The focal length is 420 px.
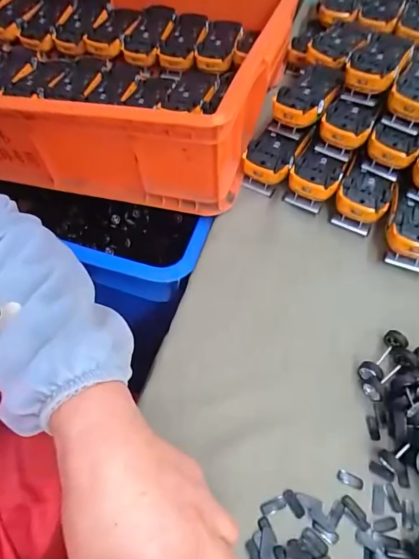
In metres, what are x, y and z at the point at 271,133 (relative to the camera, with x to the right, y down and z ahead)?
(0.073, -0.170, 0.485)

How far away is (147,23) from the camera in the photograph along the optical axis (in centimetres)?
60.5

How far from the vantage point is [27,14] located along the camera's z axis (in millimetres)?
604

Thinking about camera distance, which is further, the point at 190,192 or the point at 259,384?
the point at 190,192

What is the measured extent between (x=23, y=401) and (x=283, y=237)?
0.30 metres

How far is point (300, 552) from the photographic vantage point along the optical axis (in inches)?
11.36

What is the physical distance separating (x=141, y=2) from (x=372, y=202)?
51.3 cm

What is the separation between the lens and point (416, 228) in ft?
1.36

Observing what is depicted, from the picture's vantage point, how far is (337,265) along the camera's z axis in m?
0.43

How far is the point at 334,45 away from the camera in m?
0.54

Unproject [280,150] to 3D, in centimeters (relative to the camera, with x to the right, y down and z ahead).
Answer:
(8.0, -14.6, 46.9)

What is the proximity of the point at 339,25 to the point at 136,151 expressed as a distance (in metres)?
0.38

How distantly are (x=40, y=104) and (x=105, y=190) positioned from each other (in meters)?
0.11

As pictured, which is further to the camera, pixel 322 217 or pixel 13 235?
pixel 322 217

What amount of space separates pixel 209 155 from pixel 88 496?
0.966 ft

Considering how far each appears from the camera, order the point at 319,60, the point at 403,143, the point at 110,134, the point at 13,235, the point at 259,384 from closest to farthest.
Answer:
the point at 13,235
the point at 259,384
the point at 110,134
the point at 403,143
the point at 319,60

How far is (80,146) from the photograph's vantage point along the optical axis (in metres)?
0.43

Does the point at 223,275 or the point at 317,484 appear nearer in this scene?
the point at 317,484

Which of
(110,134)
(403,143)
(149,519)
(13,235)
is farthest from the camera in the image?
(403,143)

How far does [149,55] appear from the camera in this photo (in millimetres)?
583

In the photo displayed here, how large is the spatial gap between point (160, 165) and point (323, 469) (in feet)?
1.02

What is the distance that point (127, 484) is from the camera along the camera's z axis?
0.22m

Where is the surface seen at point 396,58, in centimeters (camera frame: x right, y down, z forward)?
(21.0, -24.9, 46.9)
